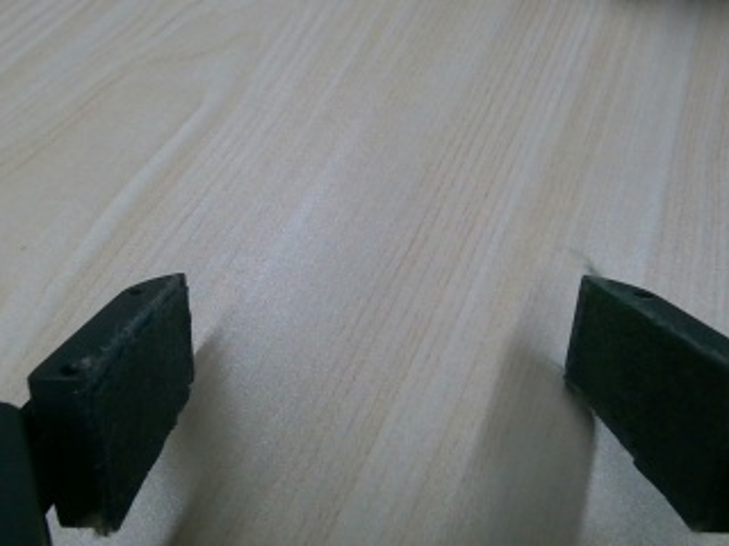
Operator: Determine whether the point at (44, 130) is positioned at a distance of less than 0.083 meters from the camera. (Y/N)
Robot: N
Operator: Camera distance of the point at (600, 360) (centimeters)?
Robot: ~8.5 centimeters
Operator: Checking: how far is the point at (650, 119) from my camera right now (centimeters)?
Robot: ~14.3 centimeters
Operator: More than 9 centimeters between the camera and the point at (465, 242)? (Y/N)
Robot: Y
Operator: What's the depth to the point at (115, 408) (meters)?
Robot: ~0.061 meters
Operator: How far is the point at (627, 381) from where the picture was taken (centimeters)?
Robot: ~7.9 centimeters
